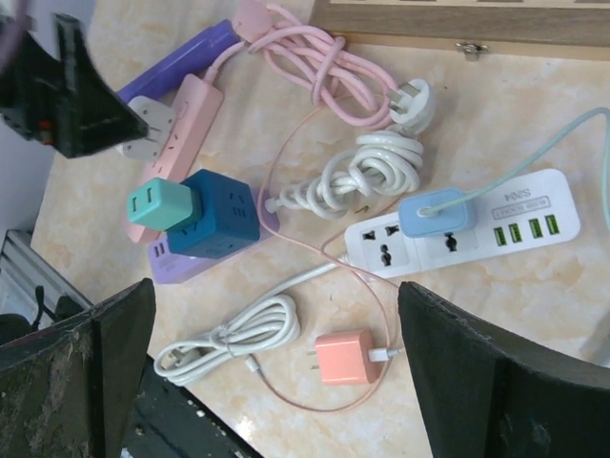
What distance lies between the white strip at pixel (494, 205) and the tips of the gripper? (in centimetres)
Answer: 20.2 cm
